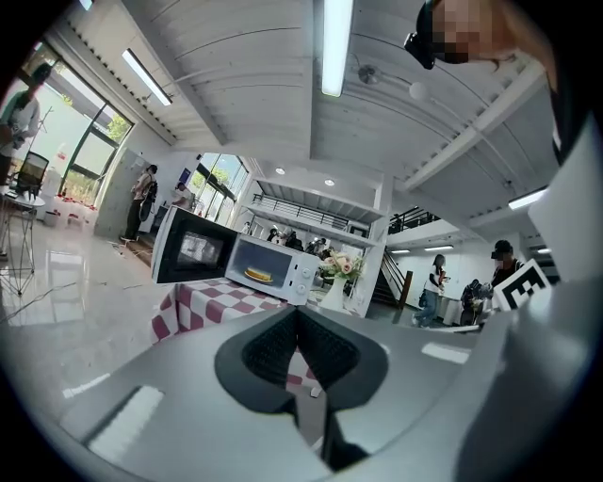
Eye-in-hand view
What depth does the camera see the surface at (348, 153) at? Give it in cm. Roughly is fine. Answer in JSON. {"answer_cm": 219}
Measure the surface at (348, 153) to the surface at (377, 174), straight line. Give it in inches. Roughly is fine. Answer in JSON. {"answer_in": 26}
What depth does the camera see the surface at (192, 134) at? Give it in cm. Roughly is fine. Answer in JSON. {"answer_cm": 248}
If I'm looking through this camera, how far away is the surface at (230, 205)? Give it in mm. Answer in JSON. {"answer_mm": 5139}
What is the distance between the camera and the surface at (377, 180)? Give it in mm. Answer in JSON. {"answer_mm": 2296}
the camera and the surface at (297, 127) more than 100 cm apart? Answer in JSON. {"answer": true}
